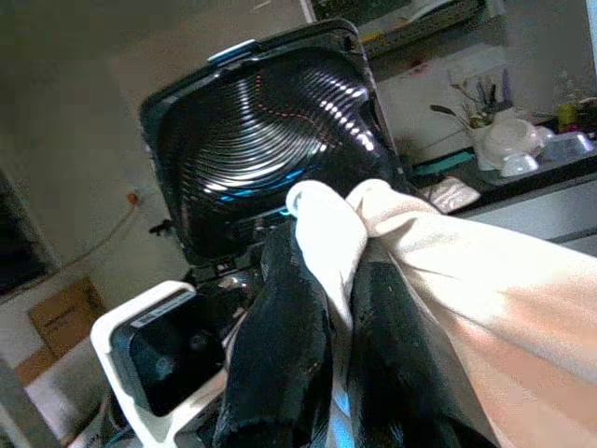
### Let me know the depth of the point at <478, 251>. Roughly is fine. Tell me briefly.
Maybe 94 mm.

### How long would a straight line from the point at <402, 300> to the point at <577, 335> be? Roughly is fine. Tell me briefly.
Roughly 50 mm.

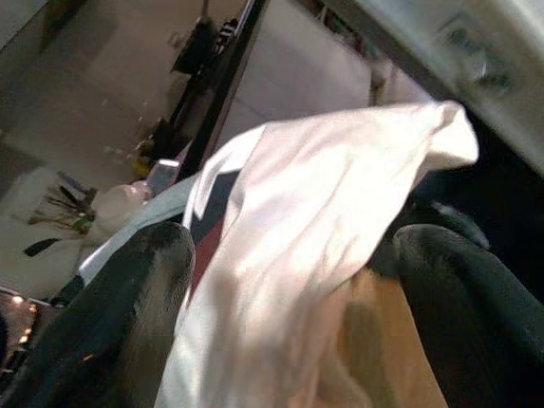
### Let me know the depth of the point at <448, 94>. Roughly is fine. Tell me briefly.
Maybe 268 mm.

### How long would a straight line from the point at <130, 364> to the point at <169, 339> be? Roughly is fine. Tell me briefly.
Roughly 23 mm.

